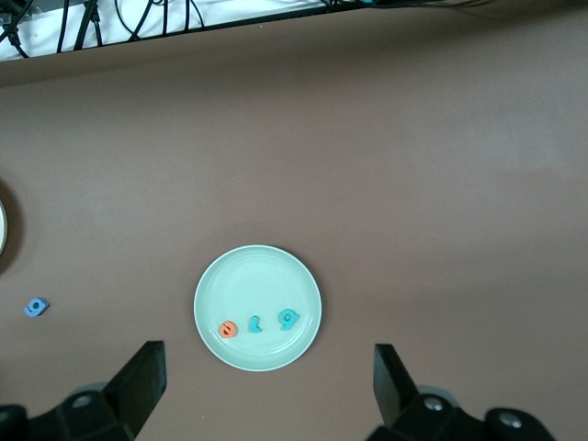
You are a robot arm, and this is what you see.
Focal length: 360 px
* **the spot at column 389, row 196 depth estimate:** 56.4 cm.
* **the spot at column 521, row 125 camera distance:** 55.6 cm.
* **the spot at column 276, row 197 observed depth:** 56.9 cm.
* **point-to-point distance the spot at column 389, row 196–the spot at column 548, row 265:** 27.8 cm.
